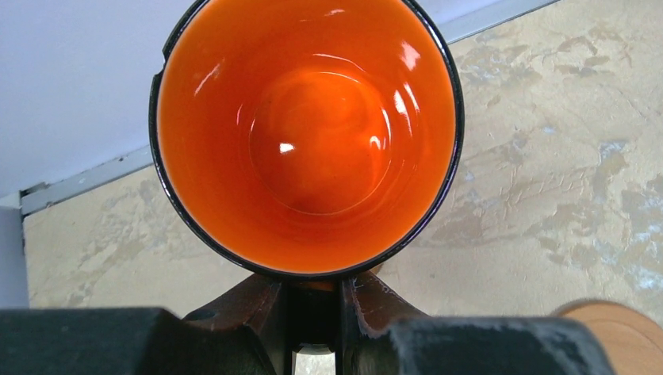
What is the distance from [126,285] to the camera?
1.077 ft

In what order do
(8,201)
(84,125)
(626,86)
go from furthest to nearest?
(8,201) → (84,125) → (626,86)

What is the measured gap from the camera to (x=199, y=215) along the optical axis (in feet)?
0.319

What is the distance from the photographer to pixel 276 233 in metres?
0.117

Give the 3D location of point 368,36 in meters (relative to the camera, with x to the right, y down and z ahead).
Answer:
(0.012, -0.049, 0.111)

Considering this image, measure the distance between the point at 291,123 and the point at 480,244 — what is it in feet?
0.659

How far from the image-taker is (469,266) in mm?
267

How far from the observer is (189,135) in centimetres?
10.6

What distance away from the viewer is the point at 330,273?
3.65 inches

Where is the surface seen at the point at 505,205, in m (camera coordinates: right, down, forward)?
(0.141, 0.015, 0.271)

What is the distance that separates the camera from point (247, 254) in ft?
0.316

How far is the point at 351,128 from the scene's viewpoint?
0.137m

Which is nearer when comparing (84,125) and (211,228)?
(211,228)

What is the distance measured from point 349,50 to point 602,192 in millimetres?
251

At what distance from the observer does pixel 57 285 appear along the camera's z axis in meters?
0.345

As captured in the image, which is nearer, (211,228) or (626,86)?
(211,228)

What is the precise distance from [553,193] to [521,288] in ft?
0.261

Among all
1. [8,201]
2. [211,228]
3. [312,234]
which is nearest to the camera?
[211,228]

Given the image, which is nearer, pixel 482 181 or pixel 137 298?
pixel 482 181

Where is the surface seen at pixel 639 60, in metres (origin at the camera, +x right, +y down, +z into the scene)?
(0.253, -0.104, 0.274)

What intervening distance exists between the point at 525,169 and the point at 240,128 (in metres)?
0.240

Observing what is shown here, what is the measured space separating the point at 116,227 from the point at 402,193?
0.335 metres

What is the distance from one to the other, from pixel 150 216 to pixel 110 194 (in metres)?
0.056
